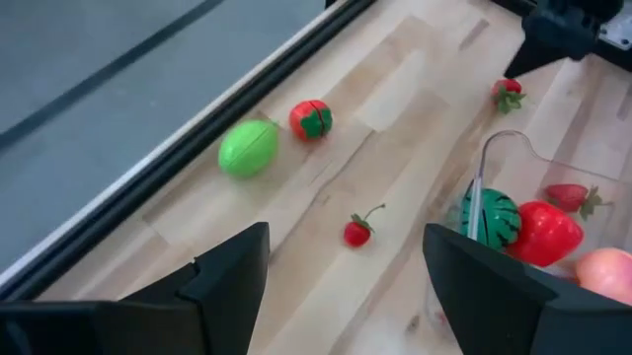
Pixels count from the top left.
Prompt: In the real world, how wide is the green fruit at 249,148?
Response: The green fruit at 249,148 is approximately 0.056 metres in width.

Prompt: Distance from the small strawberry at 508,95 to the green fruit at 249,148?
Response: Measured in 3D, the distance from the green fruit at 249,148 to the small strawberry at 508,95 is 0.318 metres.

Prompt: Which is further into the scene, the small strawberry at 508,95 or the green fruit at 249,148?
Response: Measured from the camera, the farther of the small strawberry at 508,95 and the green fruit at 249,148 is the small strawberry.

